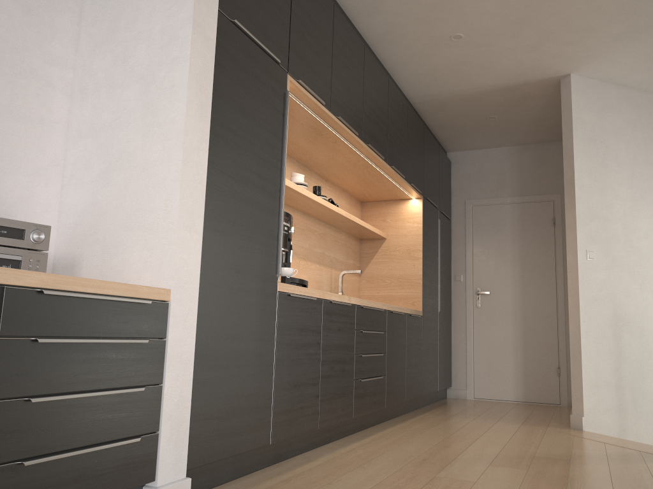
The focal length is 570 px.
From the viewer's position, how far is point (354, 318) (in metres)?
3.53

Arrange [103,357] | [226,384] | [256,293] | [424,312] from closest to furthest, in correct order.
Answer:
[103,357] → [226,384] → [256,293] → [424,312]

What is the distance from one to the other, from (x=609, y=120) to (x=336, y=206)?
232 centimetres

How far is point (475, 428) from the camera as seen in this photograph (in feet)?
12.9

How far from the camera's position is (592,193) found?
171 inches

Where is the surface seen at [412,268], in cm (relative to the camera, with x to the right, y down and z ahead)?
(78, 22, 509)

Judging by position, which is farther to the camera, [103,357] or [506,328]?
[506,328]

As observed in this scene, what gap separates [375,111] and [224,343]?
2.36 metres

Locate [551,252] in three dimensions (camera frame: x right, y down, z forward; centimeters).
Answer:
(230, 8, 578)

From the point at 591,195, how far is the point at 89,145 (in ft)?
11.9

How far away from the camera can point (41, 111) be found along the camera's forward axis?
2.21 metres

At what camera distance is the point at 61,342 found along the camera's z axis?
1.55m

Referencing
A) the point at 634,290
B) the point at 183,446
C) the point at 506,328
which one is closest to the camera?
the point at 183,446

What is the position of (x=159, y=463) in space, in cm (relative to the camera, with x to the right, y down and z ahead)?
(-55, 73, 188)

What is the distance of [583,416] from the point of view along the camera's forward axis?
4025mm

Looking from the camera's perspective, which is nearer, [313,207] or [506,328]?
[313,207]

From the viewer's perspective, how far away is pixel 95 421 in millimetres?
1647

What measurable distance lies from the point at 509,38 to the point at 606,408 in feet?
8.99

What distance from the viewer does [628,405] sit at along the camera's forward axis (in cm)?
418

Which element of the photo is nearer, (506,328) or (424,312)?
(424,312)

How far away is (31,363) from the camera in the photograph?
57.6 inches

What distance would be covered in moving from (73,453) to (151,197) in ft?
2.99

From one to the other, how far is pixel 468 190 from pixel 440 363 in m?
1.94
